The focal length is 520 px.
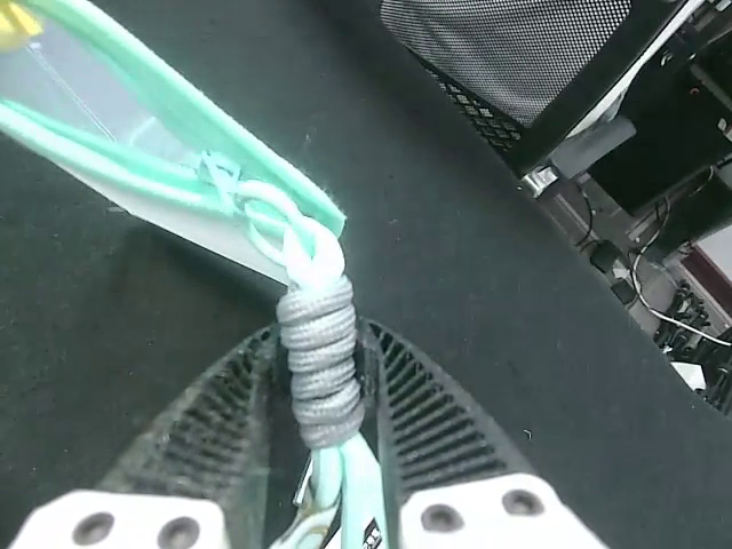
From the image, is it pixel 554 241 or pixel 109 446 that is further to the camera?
pixel 554 241

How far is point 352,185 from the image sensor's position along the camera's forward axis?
0.427 metres

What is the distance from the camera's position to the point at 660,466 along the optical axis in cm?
40.1

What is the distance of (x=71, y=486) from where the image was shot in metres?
0.275

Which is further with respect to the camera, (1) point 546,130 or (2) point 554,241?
(1) point 546,130

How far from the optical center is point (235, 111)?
0.421m

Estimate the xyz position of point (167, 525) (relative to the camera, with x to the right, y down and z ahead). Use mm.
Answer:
(-27, 36, 73)

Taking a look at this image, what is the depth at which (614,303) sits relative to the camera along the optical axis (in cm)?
46.1

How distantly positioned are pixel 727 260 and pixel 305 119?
1609mm

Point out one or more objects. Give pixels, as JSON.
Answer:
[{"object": "grey-wrapped zip pull cord", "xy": [321, 366]}, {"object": "mesh chair", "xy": [515, 52]}, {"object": "slider", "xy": [223, 176]}]

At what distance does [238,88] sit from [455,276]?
23.7 cm

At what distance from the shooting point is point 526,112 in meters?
0.608

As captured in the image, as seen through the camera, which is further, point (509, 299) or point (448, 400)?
point (509, 299)

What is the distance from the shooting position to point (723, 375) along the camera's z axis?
4.500 ft

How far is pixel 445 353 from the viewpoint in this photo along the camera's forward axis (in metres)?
0.384

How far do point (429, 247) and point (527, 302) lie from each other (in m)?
0.094

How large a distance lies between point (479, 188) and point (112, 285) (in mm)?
313

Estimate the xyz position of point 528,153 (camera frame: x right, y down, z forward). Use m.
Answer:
(0.208, -0.138, 0.639)
